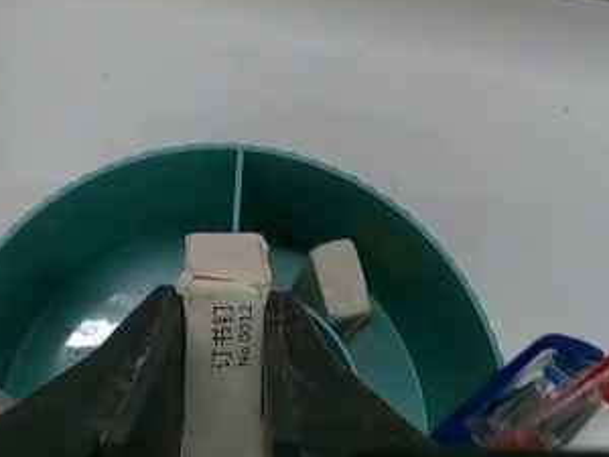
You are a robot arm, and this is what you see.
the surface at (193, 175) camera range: 9 inches
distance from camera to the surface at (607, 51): 14 inches
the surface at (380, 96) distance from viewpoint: 13 inches
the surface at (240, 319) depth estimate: 6 inches
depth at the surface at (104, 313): 11 inches
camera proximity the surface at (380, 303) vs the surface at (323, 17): The surface at (380, 303)
